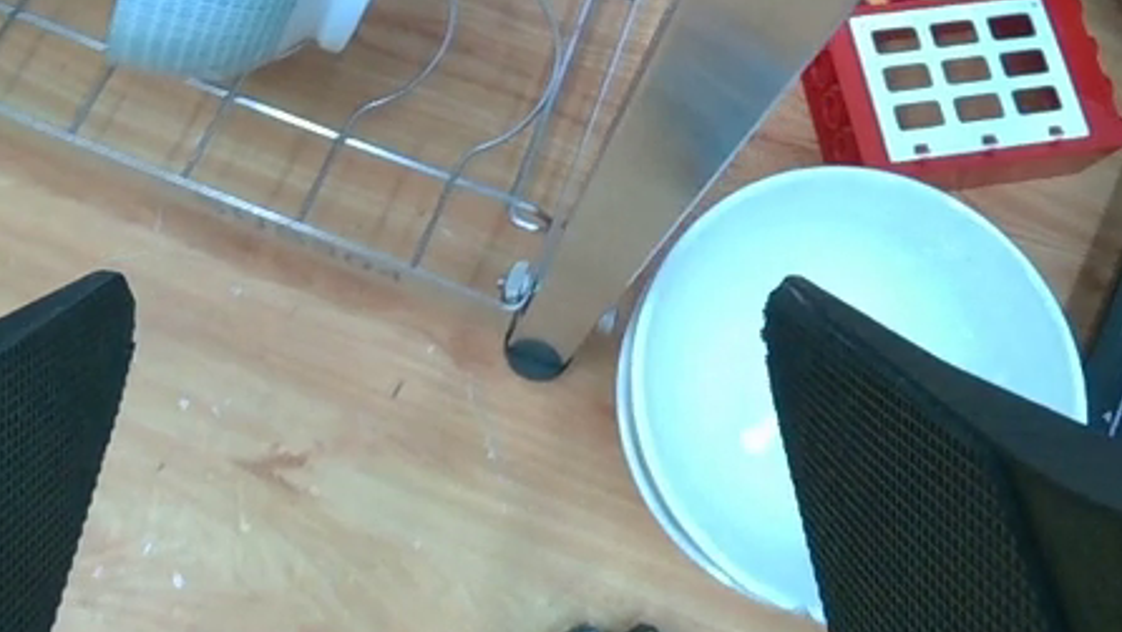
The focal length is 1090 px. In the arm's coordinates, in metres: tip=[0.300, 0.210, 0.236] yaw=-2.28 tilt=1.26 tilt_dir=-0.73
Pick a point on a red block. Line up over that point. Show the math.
Red block: pixel (962, 86)
Going straight down, the gripper lands at: (443, 474)
Error right in the picture ≈ 0.178 m
Error up in the picture ≈ 0.125 m
Picture right, in the arm's axes = (cos(yaw), sin(yaw)) = (cos(-2.28), sin(-2.28)) = (-0.651, -0.759)
Picture up, in the arm's axes = (-sin(yaw), cos(yaw)) = (0.759, -0.651)
Move = error right × picture right + error up × picture up = 0.178 × (-0.651, -0.759) + 0.125 × (0.759, -0.651) = (-0.021, -0.216) m
Target = tip + move = (0.300, 0.210) + (-0.021, -0.216) = (0.279, -0.006) m
Distance to move = √((-0.021)² + (-0.216)²) = 0.217 m
Lined up to begin with (within 0.02 m)? 0.217 ≥ 0.02, so no
